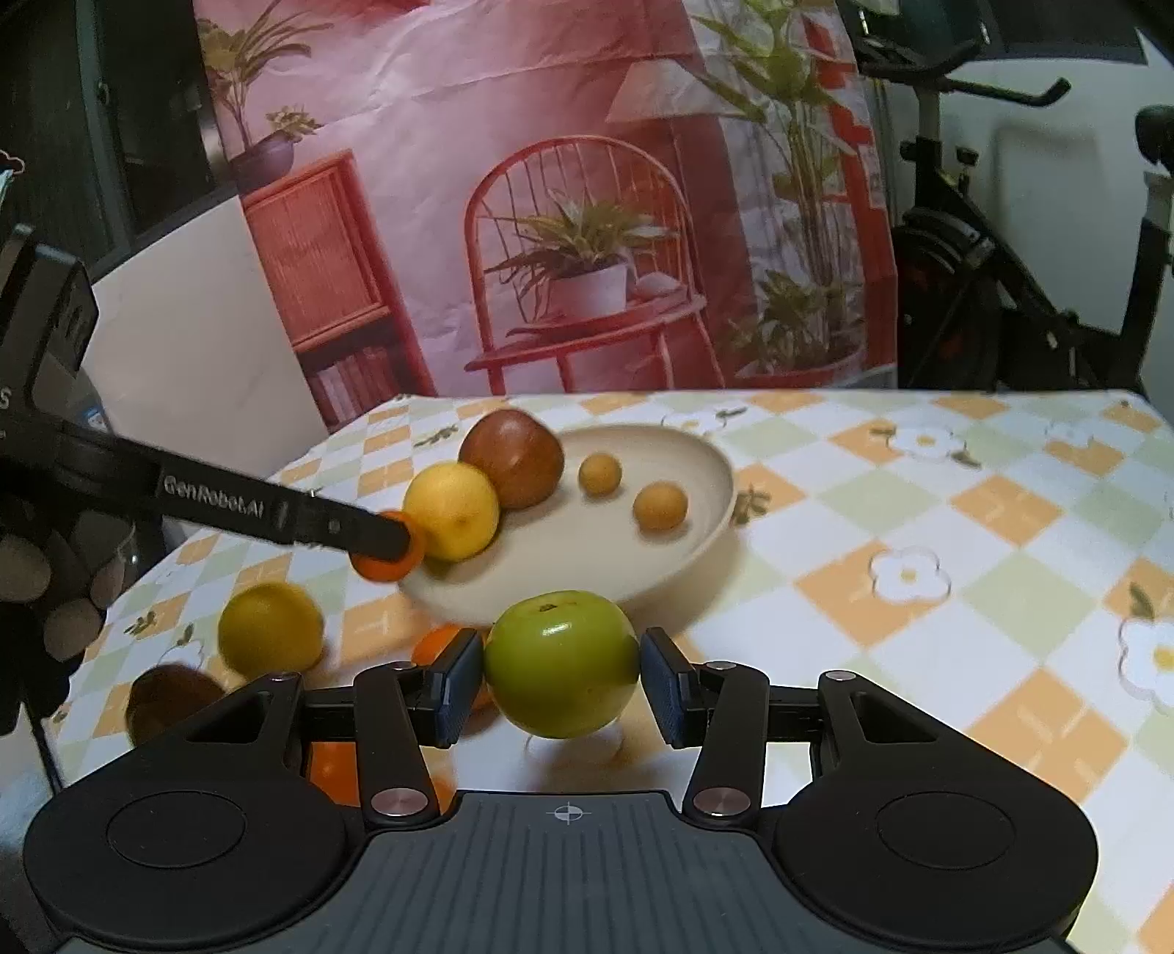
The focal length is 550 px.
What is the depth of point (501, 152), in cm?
75.6
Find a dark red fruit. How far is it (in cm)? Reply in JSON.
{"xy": [172, 700], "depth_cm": 19.0}
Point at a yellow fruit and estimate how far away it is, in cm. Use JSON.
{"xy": [271, 627], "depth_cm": 24.1}
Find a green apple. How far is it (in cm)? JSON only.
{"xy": [560, 664], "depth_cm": 13.2}
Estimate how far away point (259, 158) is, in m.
0.658
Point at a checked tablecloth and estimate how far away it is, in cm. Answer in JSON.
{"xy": [954, 587], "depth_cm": 19.6}
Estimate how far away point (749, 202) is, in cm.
87.5
